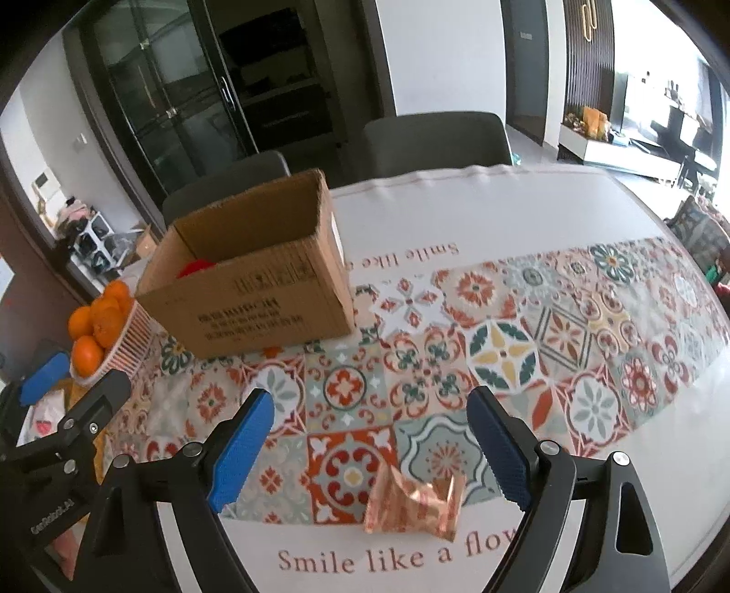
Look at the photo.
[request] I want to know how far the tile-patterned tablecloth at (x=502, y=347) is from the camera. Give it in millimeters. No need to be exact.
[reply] Around 299 millimeters.
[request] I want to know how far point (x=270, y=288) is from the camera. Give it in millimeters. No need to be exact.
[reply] Around 256 millimeters.
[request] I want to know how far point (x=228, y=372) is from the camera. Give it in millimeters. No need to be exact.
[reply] Around 342 millimeters.
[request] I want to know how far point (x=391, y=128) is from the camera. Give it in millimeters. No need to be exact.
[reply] Around 541 millimeters.
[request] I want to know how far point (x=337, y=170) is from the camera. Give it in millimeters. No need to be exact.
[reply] Around 2125 millimeters.
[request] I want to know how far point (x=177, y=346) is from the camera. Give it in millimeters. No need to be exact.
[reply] Around 387 millimeters.
